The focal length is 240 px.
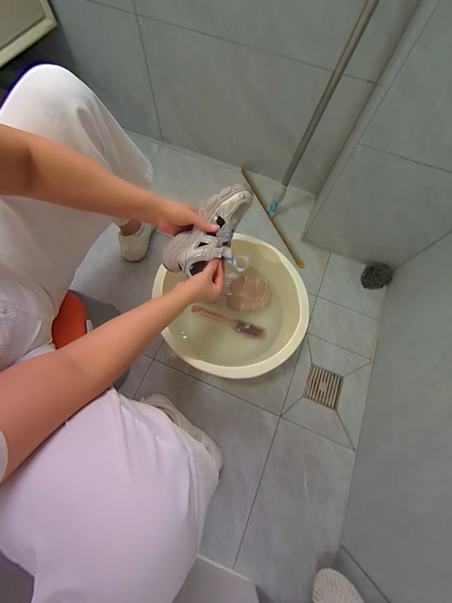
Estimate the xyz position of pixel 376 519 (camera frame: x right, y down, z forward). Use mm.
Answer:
(328, 475, 527)

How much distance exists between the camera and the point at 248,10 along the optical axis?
62.5 centimetres

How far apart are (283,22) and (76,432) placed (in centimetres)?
97.3

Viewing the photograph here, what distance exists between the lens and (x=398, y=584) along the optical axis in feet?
1.381

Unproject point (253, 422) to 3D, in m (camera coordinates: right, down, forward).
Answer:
(0.076, 0.338, 0.673)

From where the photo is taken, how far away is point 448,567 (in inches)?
14.39

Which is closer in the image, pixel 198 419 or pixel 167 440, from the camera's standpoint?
pixel 167 440

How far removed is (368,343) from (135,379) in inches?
28.77

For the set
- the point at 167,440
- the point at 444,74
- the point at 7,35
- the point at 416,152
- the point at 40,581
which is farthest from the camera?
the point at 7,35

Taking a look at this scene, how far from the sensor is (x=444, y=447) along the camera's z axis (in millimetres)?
438

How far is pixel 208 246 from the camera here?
0.508m

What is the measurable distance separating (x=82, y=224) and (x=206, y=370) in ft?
1.326

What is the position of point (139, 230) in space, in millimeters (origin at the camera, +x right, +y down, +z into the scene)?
(-277, -228, 776)

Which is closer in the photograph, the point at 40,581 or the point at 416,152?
the point at 40,581

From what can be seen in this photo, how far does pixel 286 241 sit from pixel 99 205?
641mm

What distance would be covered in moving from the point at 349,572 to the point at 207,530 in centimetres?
32.2

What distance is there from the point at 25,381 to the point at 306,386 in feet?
2.205

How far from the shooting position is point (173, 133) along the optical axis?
102.7 cm

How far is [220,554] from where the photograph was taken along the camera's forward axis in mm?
575

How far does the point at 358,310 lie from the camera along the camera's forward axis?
80.1 centimetres

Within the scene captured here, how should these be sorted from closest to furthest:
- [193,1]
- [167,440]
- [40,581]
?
[40,581] < [167,440] < [193,1]

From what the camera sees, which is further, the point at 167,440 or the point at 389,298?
the point at 389,298

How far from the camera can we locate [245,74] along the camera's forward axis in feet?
2.472
